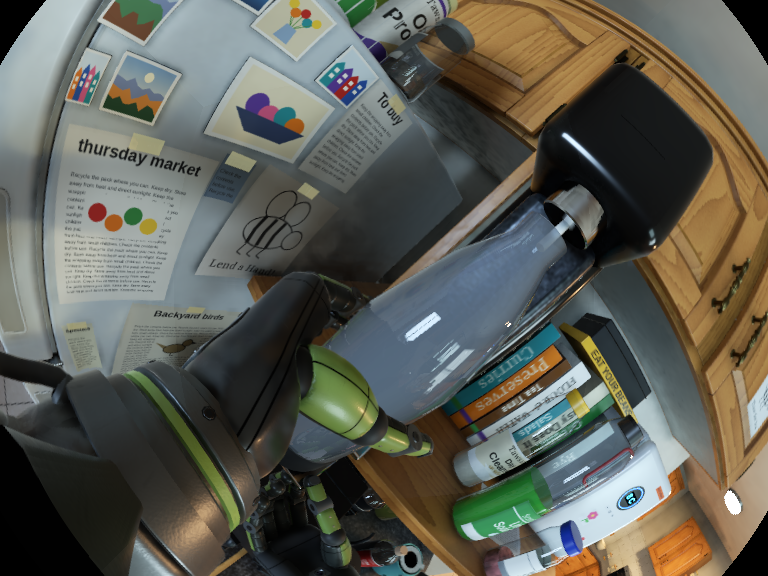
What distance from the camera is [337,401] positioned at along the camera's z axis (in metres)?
0.094

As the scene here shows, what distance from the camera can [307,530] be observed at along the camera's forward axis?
0.607ft

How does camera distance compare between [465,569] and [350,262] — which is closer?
[465,569]

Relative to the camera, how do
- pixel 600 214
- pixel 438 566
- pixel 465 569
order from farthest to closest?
pixel 438 566 > pixel 465 569 > pixel 600 214

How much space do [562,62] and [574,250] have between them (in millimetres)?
423

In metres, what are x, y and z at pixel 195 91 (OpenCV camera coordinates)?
(-0.142, -0.148, 0.127)

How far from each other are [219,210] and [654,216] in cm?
36.2

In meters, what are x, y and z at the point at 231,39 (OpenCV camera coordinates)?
(-0.110, -0.179, 0.110)

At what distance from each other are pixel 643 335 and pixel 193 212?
769 millimetres

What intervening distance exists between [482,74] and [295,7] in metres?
0.361

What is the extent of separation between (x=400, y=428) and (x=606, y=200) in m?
0.175

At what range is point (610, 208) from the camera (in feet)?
0.371

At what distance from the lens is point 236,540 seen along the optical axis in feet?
0.786

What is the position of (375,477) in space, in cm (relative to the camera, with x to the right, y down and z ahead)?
(-1.0, 21.6, 25.2)

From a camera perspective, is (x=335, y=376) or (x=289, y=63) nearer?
(x=335, y=376)

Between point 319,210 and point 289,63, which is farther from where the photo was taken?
point 319,210

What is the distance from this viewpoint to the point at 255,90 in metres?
0.158

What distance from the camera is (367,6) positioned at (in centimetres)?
15.1

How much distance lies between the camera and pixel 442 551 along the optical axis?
211 mm

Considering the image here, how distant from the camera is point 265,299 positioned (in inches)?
4.23

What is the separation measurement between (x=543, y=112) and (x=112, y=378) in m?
0.501

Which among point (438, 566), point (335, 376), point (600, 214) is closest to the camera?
point (335, 376)

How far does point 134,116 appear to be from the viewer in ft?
0.338
